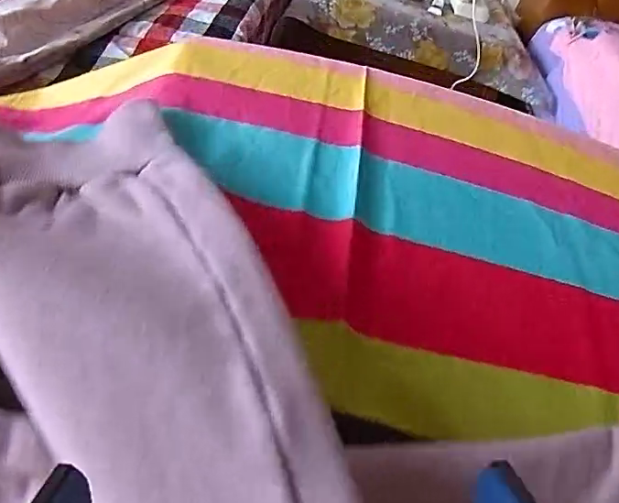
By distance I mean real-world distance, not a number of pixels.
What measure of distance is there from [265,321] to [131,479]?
0.07 m

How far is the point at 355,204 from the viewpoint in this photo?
0.983 ft

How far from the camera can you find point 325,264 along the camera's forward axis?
0.878ft

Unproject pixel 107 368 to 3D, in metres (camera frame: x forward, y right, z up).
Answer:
(0.164, -0.062, -0.035)

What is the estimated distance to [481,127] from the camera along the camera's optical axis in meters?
0.39

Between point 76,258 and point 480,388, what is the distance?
0.587 ft

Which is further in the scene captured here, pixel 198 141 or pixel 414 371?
pixel 198 141

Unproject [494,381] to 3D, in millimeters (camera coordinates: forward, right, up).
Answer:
(243, 84, -57)

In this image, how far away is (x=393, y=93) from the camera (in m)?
0.39

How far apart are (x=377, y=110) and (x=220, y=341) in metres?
0.24

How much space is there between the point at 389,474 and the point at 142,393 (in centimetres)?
8.7

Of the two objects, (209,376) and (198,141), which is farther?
(198,141)

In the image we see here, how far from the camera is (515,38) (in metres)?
1.13

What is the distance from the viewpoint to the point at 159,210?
9.51 inches

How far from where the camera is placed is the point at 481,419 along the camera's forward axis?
22.8 cm

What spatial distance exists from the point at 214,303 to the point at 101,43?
68.9 cm

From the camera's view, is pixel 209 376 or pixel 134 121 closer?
pixel 209 376

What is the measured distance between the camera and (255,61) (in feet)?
1.25

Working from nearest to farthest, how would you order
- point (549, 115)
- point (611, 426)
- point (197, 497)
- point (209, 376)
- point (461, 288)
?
1. point (197, 497)
2. point (209, 376)
3. point (611, 426)
4. point (461, 288)
5. point (549, 115)

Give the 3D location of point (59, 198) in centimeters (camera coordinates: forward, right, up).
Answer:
(24.7, -11.6, 2.7)

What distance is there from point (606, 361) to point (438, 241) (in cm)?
11.2

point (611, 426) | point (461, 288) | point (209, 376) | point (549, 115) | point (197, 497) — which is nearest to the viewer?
point (197, 497)

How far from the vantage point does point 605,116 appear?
36.20 inches
